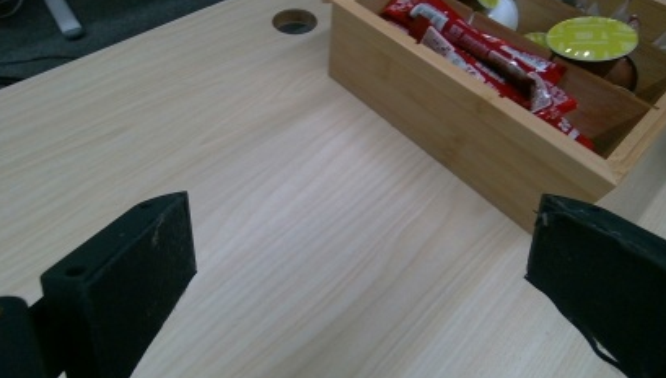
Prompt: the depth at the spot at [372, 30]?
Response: 268 mm

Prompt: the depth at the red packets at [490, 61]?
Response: 244 mm

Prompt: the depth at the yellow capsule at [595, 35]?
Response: 251 mm

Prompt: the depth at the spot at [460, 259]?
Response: 244 mm

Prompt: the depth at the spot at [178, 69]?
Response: 341 mm

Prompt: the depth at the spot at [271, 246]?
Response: 243 mm

